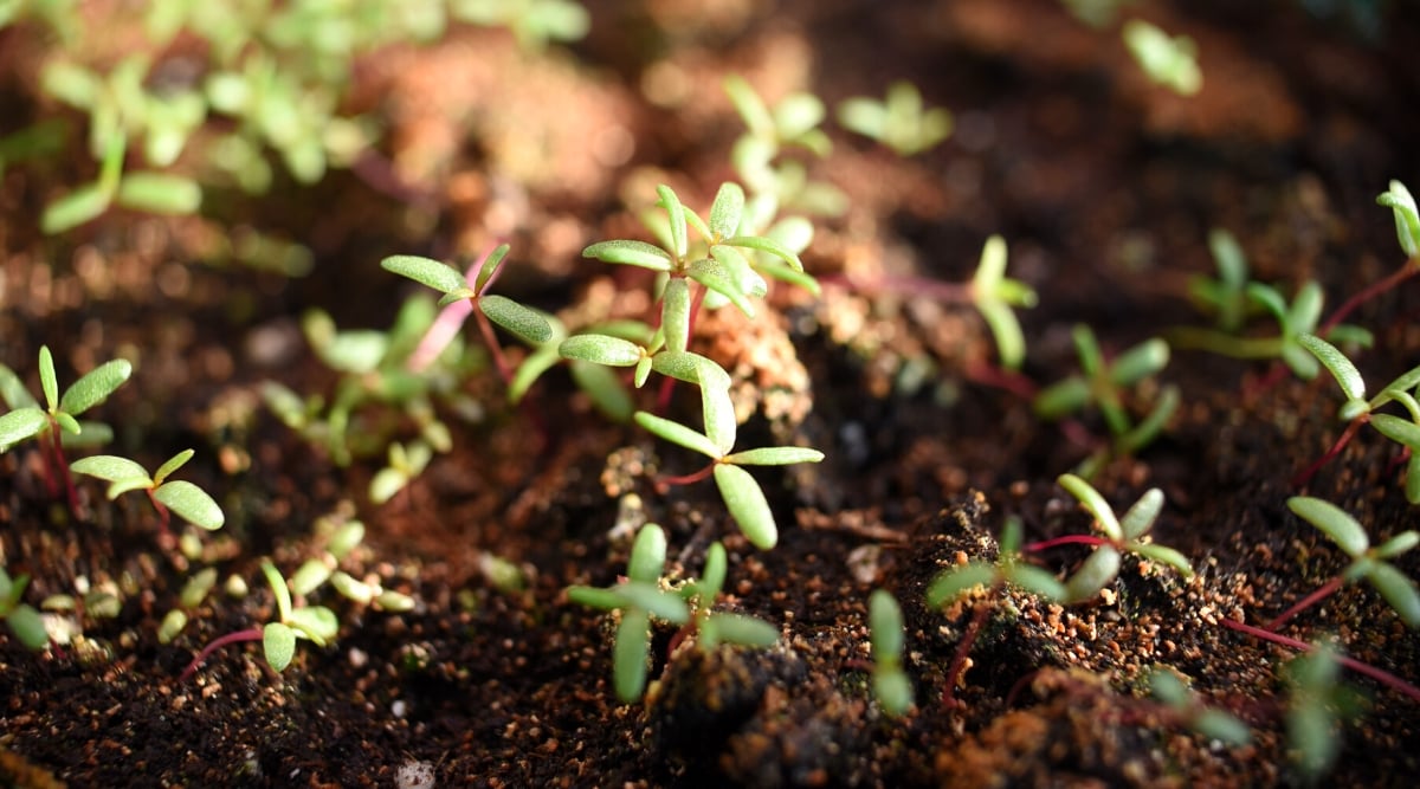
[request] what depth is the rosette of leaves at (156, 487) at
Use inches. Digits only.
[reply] 4.4
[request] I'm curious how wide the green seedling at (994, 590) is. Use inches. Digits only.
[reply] 0.4
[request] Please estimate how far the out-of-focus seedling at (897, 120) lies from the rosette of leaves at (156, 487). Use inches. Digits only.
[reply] 3.8
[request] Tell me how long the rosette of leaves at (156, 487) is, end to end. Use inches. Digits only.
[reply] 0.5
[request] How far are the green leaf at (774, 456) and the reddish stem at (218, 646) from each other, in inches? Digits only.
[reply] 2.1
